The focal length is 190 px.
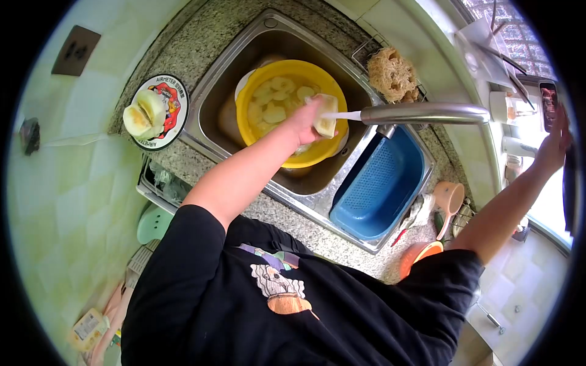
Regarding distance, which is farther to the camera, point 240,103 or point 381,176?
point 381,176

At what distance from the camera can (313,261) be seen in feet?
0.881

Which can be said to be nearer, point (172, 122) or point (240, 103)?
point (172, 122)

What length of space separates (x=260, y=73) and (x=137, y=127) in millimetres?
336

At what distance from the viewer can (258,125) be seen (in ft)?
1.681

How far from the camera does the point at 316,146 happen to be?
558mm

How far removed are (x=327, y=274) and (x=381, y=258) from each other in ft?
1.597

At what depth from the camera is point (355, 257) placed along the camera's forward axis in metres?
0.584

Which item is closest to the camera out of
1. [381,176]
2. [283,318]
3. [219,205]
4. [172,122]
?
[283,318]

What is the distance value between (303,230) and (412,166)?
444 mm

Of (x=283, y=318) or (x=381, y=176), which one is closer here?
(x=283, y=318)

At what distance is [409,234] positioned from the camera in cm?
60.9

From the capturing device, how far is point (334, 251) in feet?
1.830

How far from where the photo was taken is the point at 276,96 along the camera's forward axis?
0.502 meters

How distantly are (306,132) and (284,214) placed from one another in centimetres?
22.8

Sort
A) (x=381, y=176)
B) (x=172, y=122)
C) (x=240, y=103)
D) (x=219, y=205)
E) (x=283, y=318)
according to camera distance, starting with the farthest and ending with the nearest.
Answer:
(x=381, y=176) → (x=240, y=103) → (x=172, y=122) → (x=219, y=205) → (x=283, y=318)

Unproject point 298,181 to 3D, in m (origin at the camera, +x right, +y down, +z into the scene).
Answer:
(0.021, -0.025, 0.593)

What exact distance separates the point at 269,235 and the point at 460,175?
826mm

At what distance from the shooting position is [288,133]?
12.85 inches

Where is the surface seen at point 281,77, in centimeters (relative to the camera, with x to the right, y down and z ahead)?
(-3.1, -33.3, 49.0)

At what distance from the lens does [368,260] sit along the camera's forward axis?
600 mm

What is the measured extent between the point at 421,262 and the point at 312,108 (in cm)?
36.6

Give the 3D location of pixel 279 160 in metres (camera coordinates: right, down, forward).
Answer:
(-0.022, -0.051, 0.333)
